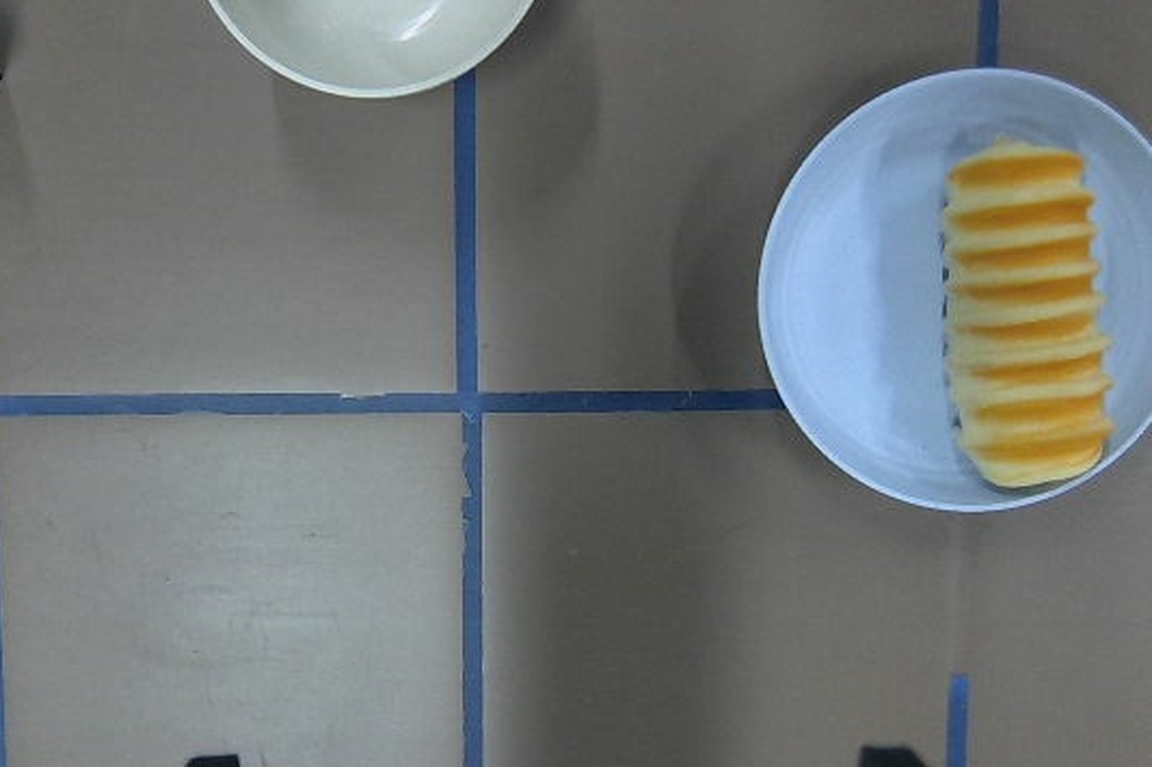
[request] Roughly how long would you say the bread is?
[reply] 15.1 cm
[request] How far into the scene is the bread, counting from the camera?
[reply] 43.2 cm
